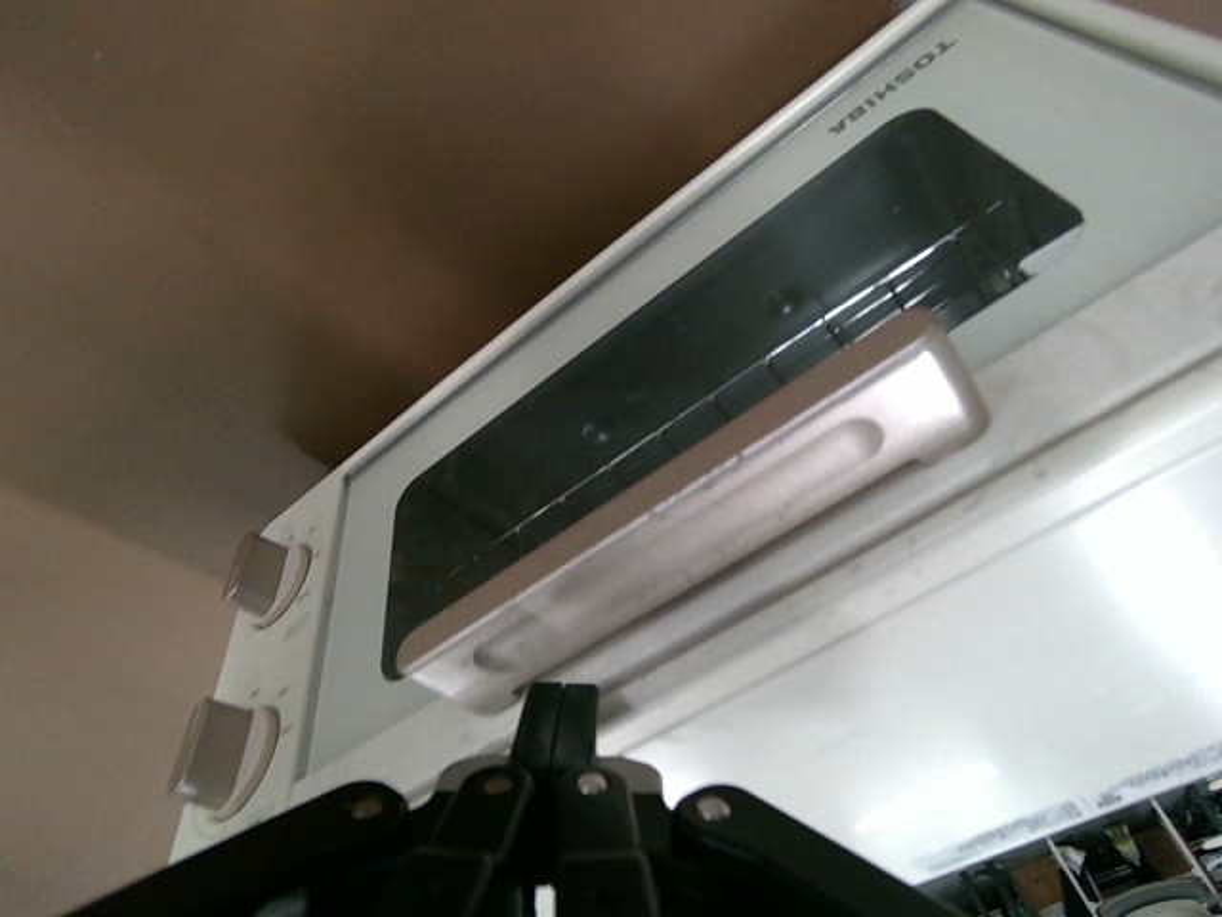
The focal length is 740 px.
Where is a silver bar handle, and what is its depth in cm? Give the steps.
Position in the image: (737, 505)
Edges: (431, 688), (960, 361)
Span in pixels = √((960 - 431)² + (688 - 361)²) = 622 px
Actual span ≈ 13.2 cm
Distance = focal length × actual span / span in pixels = 740 × 13.2 / 622 = 15.7 cm
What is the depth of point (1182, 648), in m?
0.173
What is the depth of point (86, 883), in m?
0.618
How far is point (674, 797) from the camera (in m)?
0.188
